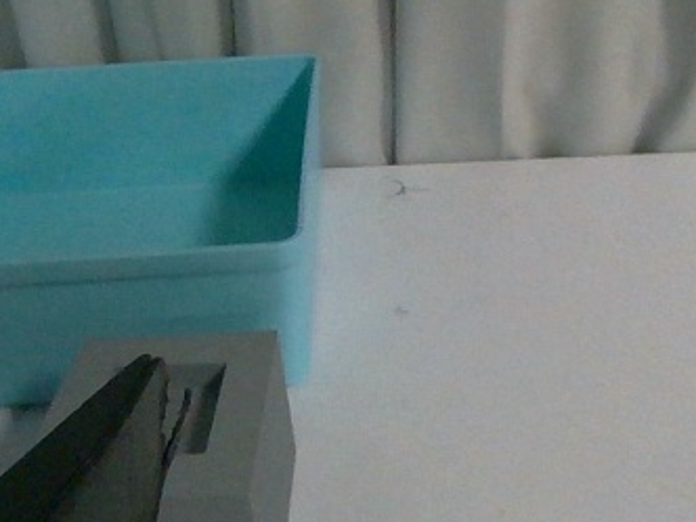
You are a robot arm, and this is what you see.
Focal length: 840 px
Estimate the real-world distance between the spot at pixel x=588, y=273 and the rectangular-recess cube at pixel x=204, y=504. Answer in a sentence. My estimate is 31.0cm.
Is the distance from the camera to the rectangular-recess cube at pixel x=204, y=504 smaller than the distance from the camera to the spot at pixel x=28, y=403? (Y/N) Y
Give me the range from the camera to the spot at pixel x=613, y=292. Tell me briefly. 51.8cm from the camera.
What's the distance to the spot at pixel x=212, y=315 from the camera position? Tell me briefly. Estimated at 43.1cm.
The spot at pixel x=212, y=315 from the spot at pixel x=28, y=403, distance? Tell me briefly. ~12.2cm
